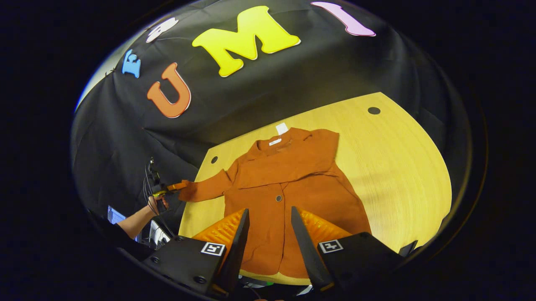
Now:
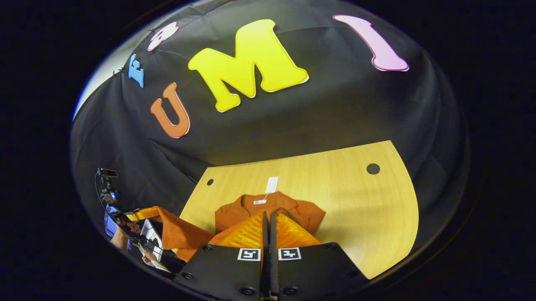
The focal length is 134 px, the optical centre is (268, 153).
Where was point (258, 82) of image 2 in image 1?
[259, 47]
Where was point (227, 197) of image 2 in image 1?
[239, 153]
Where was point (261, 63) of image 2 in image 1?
[260, 34]
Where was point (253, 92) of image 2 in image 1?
[255, 55]
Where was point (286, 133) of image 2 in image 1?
[286, 83]
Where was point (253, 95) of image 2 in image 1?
[255, 57]
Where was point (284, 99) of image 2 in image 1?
[282, 56]
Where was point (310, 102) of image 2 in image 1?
[301, 57]
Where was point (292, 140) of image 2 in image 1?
[292, 89]
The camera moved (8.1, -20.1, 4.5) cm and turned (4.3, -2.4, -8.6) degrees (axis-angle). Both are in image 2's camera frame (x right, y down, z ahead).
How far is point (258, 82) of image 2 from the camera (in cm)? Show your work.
Same point in image 1: (259, 47)
Lens distortion: too large to triangulate
Depth by eye ≈ 33.5 cm
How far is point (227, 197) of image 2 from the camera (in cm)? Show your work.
Same point in image 1: (239, 153)
Lens distortion: too large to triangulate
Depth by eye ≈ 60.4 cm
